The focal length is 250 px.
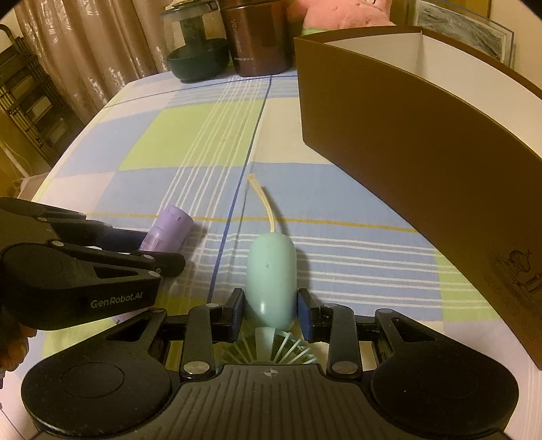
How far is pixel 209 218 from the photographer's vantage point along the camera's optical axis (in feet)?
0.725

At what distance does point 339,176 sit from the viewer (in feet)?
0.748

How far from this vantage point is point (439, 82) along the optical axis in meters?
0.258

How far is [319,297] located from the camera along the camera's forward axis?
0.557ft

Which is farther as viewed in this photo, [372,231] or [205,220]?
[205,220]

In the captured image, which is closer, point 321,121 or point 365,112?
point 365,112

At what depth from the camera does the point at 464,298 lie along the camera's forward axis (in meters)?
0.148

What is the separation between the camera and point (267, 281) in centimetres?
12.9

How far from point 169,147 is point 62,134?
203.9cm

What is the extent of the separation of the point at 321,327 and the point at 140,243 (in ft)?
0.526

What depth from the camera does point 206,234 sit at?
0.696ft

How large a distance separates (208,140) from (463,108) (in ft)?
0.880

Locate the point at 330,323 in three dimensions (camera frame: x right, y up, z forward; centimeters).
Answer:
(2.4, -3.5, 9.5)

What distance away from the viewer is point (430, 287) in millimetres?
159

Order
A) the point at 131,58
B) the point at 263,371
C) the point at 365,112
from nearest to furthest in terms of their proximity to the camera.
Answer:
1. the point at 263,371
2. the point at 365,112
3. the point at 131,58

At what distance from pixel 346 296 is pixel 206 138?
24.3 cm

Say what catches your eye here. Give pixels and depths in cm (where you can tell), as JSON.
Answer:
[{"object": "mint-green hand fan", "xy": [270, 270], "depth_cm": 13.1}, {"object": "dark green glass jar", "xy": [196, 50]}, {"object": "brown box", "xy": [423, 142], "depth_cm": 13.1}, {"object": "dark shelf", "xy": [24, 101]}, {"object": "checked tablecloth", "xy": [190, 135], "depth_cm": 30.0}, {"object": "brown canister", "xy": [257, 40], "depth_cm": 32.4}]

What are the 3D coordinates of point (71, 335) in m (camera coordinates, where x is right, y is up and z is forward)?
(-0.183, -0.093, 0.167)
